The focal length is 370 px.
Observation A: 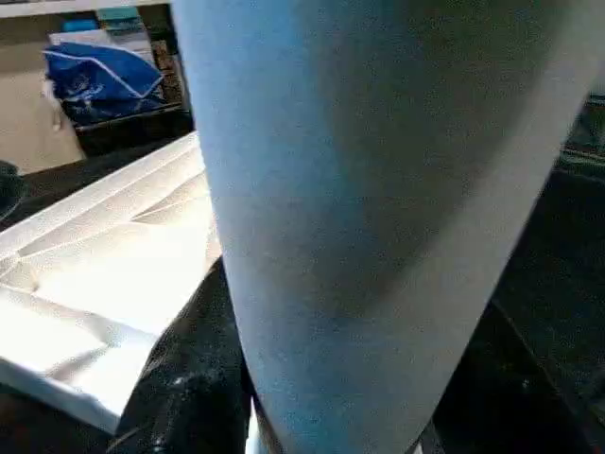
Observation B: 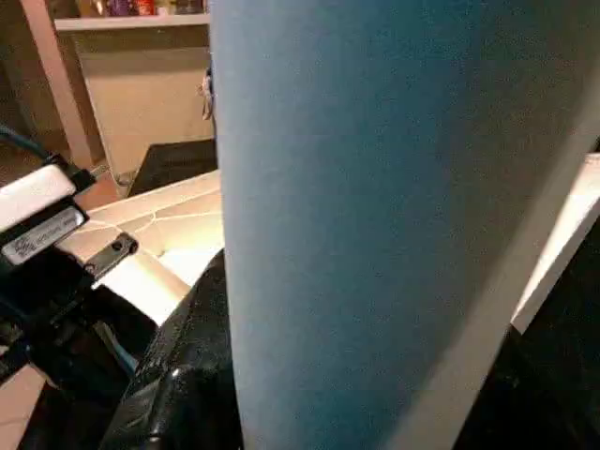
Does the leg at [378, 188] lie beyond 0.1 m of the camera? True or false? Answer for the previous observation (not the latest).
False
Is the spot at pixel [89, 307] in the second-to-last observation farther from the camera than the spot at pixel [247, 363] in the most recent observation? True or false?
True
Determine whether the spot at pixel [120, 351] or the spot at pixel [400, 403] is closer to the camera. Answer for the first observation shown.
spot at pixel [400, 403]
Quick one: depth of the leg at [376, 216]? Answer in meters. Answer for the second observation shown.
0.047
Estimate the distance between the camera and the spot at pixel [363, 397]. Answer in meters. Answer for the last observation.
0.062
